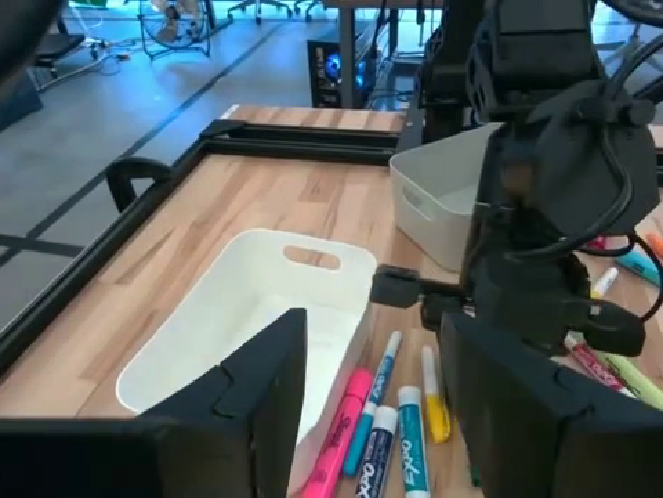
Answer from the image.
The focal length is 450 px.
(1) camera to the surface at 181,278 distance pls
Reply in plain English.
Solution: The depth is 50.4cm.
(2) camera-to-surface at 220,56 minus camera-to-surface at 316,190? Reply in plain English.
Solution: It's 342.1cm farther away.
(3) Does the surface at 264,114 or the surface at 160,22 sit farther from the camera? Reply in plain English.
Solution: The surface at 160,22 is the more distant one.
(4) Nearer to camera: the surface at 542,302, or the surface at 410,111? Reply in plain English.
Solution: The surface at 542,302 is closest.
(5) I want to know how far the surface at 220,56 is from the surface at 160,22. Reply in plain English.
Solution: Just about 82.9cm.
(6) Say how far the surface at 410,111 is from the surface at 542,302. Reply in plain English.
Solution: Approximately 49.7cm.
